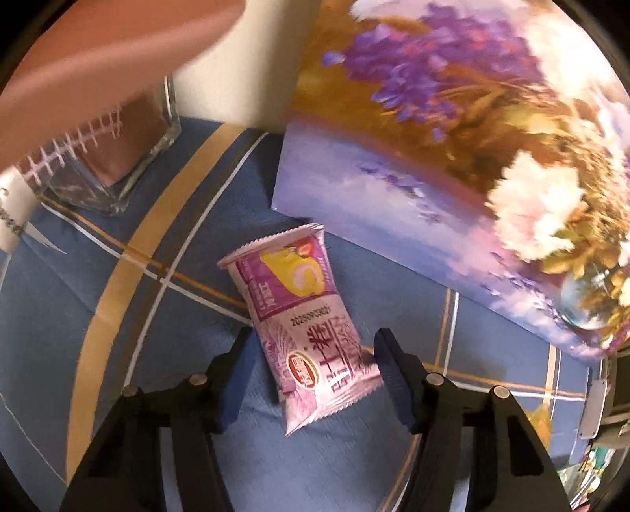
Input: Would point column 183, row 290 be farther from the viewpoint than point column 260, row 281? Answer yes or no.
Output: Yes
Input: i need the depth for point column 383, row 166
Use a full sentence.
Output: Point column 383, row 166 has a depth from the camera of 116 millimeters.
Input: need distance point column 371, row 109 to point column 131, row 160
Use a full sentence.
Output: The distance of point column 371, row 109 from point column 131, row 160 is about 182 millimeters.
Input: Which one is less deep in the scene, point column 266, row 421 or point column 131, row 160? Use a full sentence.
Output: In the depth comparison of point column 266, row 421 and point column 131, row 160, the closer one is point column 266, row 421.
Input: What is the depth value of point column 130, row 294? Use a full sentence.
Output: The z-distance from the camera to point column 130, row 294 is 128 millimeters.
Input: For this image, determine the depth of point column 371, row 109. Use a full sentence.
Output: Judging by eye, point column 371, row 109 is 93 millimeters from the camera.
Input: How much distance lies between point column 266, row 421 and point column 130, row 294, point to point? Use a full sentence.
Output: The vector from point column 266, row 421 to point column 130, row 294 has a length of 120 millimeters.
